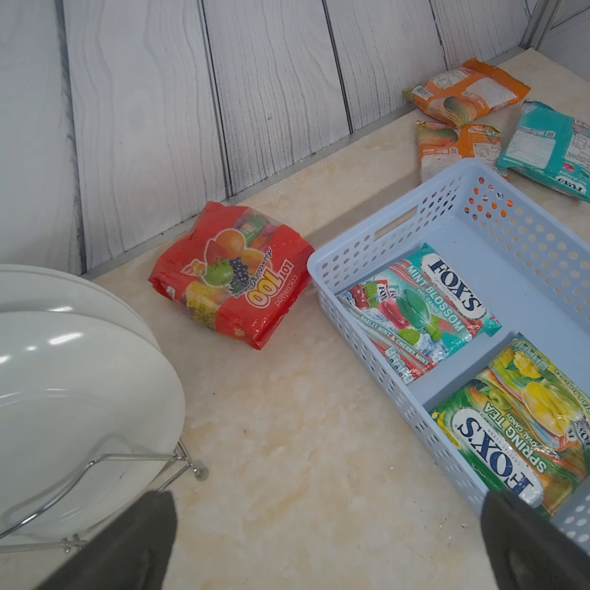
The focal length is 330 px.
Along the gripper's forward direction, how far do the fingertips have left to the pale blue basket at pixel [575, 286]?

0.269 m.

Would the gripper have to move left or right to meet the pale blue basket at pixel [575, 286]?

Right.

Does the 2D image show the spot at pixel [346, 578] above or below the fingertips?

Below.

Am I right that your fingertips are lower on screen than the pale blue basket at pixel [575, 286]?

Yes.

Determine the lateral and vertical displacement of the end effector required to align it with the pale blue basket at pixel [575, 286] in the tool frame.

0.282 m to the right and 0.053 m down.

